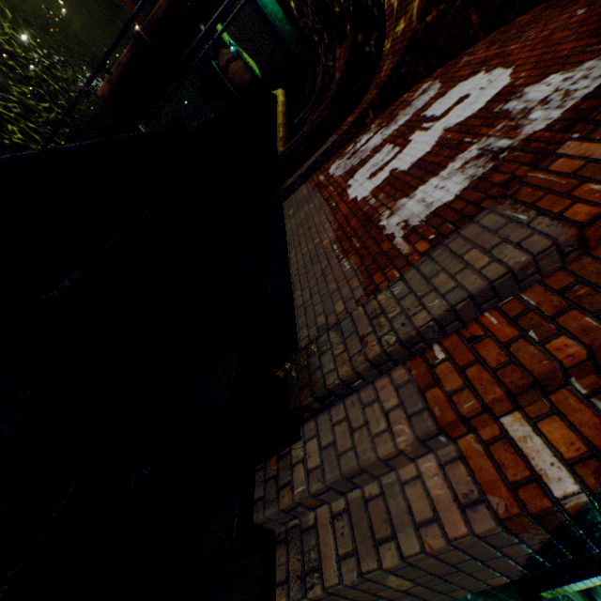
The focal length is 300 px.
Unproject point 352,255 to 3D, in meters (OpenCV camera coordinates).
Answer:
(0.47, -0.40, 2.70)

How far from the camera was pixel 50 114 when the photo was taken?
1235cm

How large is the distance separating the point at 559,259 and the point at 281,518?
5.66 feet

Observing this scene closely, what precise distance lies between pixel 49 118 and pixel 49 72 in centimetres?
415

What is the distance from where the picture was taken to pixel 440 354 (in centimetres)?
135

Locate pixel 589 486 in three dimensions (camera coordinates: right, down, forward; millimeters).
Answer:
(876, 565, 911)

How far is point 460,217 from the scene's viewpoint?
2.03m

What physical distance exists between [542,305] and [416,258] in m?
0.94

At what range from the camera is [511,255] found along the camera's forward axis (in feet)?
4.29

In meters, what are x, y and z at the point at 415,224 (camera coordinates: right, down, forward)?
(0.89, -0.59, 2.33)

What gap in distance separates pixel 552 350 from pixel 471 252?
59 centimetres

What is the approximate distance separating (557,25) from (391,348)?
373 cm

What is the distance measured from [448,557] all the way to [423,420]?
0.49m

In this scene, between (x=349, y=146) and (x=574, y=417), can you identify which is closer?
(x=574, y=417)

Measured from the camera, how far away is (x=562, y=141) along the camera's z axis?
1.83m

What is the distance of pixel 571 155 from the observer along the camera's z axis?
4.60ft

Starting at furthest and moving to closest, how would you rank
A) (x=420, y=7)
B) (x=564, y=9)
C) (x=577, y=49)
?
(x=420, y=7)
(x=564, y=9)
(x=577, y=49)

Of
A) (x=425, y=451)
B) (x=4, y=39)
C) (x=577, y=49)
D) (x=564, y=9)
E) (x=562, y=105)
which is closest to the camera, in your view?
(x=425, y=451)

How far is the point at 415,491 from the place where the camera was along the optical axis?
122 centimetres

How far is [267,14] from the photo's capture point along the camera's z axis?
1548cm

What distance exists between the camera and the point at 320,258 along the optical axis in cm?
312

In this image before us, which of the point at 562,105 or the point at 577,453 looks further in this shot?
the point at 562,105

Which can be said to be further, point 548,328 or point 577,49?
point 577,49
